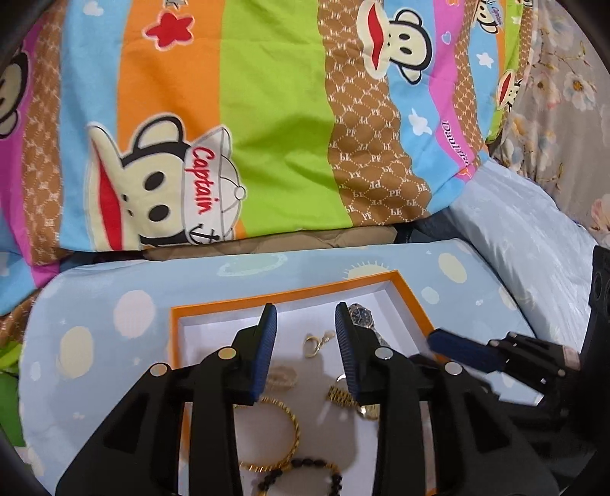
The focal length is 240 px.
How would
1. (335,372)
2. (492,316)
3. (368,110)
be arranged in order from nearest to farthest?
(335,372), (492,316), (368,110)

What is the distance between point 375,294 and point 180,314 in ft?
0.594

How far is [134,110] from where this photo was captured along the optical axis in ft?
0.583

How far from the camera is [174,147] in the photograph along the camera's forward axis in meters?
0.227

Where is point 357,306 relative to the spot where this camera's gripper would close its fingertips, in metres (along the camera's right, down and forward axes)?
(0.049, 0.019, 0.080)

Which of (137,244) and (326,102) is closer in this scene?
(137,244)

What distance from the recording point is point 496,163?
0.606m

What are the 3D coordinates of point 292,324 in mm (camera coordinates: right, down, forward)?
(-10, 66, 194)

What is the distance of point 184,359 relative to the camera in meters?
0.147

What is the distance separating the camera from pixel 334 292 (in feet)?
0.672

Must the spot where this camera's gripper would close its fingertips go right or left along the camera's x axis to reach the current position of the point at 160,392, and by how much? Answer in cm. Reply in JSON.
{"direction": "left", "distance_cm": 4.5}

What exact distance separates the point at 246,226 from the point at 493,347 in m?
0.275

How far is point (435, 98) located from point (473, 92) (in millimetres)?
224

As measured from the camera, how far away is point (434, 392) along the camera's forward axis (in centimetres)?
6.1

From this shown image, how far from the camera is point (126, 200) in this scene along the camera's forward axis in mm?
202

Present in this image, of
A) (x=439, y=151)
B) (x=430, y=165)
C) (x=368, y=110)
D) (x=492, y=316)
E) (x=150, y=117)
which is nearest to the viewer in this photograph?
(x=150, y=117)

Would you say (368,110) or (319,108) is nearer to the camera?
(319,108)

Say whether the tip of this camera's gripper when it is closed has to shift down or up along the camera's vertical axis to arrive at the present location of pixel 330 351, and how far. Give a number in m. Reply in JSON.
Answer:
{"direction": "down", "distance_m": 0.052}

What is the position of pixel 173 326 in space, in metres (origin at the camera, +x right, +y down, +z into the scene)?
(-0.096, 0.057, 0.145)

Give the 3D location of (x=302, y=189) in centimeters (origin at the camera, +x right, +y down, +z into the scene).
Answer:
(-0.3, -8.0, 31.6)

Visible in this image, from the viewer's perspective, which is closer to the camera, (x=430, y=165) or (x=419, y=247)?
(x=419, y=247)

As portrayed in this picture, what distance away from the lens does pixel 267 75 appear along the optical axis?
0.785 ft

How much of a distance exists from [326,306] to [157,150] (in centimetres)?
25.0

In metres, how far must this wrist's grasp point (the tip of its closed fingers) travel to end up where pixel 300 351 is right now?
0.069

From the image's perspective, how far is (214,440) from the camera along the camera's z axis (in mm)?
40

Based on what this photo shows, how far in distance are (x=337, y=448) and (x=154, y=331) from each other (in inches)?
6.89

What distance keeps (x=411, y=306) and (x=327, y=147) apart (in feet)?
0.772
